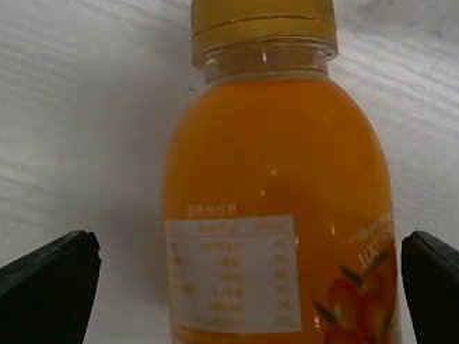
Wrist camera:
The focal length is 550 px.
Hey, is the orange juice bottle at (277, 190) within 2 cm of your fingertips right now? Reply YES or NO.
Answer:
NO
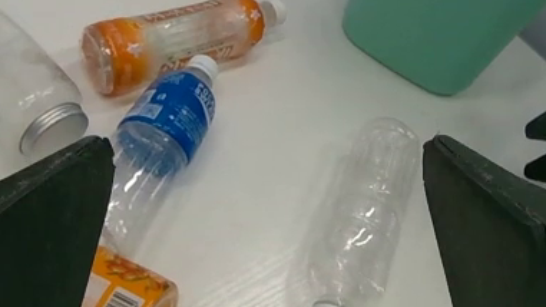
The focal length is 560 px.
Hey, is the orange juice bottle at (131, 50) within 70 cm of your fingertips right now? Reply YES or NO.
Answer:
YES
